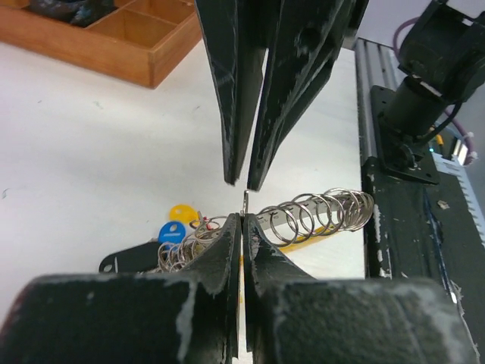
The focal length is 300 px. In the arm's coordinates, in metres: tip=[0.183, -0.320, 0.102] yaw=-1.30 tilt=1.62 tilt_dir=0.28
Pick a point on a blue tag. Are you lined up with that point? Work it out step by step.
Blue tag: at (172, 231)
Where the gripper would land if lowered vertically: (224, 293)
Error right in the image ≈ -0.045 m
Error up in the image ≈ 0.044 m
Image right, in the arm's axes = (cos(yaw), sin(yaw)) = (cos(-1.30), sin(-1.30)) = (0.267, -0.964)
Image up, in the arm's axes = (-sin(yaw), cos(yaw)) = (0.964, 0.267)
Move = error right × image right + error up × image up = -0.045 × (0.267, -0.964) + 0.044 × (0.964, 0.267) = (0.030, 0.055) m
New position = tip + move = (0.183, -0.320) + (0.030, 0.055) = (0.213, -0.265) m
Distance to move = √(0.030² + 0.055²) = 0.063 m
Lined up (within 0.02 m)? 0.063 ≥ 0.02, so no
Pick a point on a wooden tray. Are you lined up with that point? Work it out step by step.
Wooden tray: at (145, 34)
Where the gripper would land if lowered vertically: (224, 293)
Error right in the image ≈ -0.130 m
Error up in the image ≈ 0.343 m
Image right, in the arm's axes = (cos(yaw), sin(yaw)) = (cos(-1.30), sin(-1.30)) = (0.267, -0.964)
Image up, in the arm's axes = (-sin(yaw), cos(yaw)) = (0.964, 0.267)
Move = error right × image right + error up × image up = -0.130 × (0.267, -0.964) + 0.343 × (0.964, 0.267) = (0.296, 0.217) m
New position = tip + move = (0.183, -0.320) + (0.296, 0.217) = (0.479, -0.103) m
Distance to move = √(0.296² + 0.217²) = 0.367 m
Lined up (within 0.02 m)? 0.367 ≥ 0.02, so no
